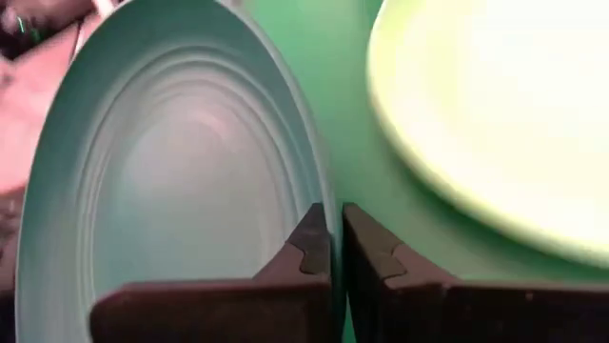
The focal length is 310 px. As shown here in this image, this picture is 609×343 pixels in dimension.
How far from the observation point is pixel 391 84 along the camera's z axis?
177 mm

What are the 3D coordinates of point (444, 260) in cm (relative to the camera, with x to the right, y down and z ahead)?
(6.8, 4.3, 14.9)

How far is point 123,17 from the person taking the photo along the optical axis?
0.163 metres

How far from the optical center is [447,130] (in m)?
0.169

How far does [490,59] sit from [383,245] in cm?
16.4

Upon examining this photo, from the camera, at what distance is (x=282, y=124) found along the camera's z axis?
13.2 centimetres

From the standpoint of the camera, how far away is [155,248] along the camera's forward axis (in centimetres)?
16.2

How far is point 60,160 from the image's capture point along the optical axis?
0.631 ft

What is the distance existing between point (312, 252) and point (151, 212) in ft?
0.419

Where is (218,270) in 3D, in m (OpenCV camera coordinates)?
(-0.039, 0.046, 0.143)

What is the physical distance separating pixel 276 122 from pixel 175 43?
0.076m

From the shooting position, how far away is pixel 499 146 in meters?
0.161

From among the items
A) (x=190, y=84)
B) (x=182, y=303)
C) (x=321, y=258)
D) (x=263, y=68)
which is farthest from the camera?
(x=190, y=84)

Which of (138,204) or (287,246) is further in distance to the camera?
(138,204)

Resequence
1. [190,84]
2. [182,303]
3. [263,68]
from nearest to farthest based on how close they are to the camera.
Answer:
[182,303] < [263,68] < [190,84]

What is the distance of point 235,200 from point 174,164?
45mm

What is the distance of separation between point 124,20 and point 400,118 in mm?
156

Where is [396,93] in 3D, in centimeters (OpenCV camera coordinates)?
(5.2, -4.3, 17.5)

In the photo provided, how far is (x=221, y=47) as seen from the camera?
5.80 inches

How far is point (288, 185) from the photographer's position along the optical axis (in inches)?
5.13

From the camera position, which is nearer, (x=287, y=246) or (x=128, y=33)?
(x=287, y=246)

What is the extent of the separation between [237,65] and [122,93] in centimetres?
8.7

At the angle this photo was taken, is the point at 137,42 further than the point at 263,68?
Yes
